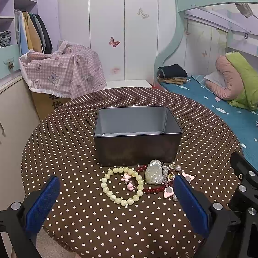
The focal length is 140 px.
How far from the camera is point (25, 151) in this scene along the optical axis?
273 millimetres

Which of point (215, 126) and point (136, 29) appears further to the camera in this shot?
point (136, 29)

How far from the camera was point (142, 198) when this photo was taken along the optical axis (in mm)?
200

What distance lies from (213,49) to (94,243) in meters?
2.296

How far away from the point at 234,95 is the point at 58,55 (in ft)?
6.194

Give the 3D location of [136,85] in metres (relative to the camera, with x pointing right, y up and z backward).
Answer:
(0.094, 0.489, -1.566)

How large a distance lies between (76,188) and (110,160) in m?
0.078

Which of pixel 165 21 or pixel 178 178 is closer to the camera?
pixel 178 178

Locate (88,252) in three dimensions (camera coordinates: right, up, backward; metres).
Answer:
(-0.049, -0.159, -0.126)

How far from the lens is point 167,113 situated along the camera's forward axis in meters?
0.291

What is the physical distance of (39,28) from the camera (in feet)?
3.190

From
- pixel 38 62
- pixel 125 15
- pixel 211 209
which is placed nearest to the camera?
pixel 211 209

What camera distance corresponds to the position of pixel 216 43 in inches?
58.17

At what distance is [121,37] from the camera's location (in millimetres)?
1436

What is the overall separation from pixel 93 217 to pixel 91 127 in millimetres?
228

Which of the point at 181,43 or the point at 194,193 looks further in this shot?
the point at 181,43

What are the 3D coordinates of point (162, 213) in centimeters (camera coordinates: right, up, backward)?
(5.2, -12.2, -17.8)

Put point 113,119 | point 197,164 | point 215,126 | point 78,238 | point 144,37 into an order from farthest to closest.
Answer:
point 144,37 → point 215,126 → point 113,119 → point 197,164 → point 78,238

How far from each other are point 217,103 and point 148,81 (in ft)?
3.101

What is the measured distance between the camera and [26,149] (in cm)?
27.8

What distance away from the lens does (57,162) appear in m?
0.255

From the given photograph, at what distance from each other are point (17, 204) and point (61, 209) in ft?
0.487

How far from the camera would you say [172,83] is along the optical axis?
5.008 ft
